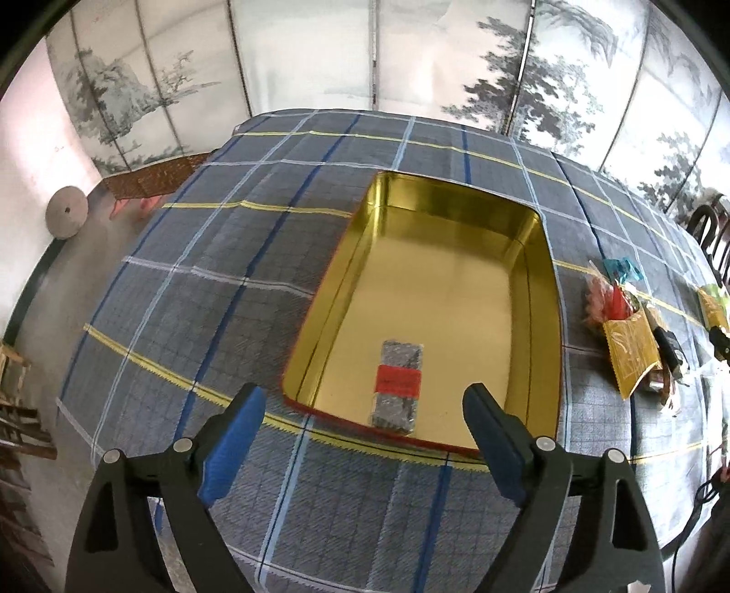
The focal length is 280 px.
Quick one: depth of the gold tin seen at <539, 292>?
approximately 21.7 centimetres
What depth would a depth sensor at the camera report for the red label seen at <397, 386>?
approximately 16.4 centimetres
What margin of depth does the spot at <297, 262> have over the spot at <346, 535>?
approximately 11.8 centimetres
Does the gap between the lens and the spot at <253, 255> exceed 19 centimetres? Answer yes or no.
yes
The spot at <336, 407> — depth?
approximately 19.2 centimetres
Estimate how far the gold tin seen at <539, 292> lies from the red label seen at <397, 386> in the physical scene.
approximately 15.9 centimetres
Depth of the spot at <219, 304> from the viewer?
approximately 23.8 centimetres
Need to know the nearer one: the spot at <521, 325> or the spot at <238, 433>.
the spot at <238, 433>
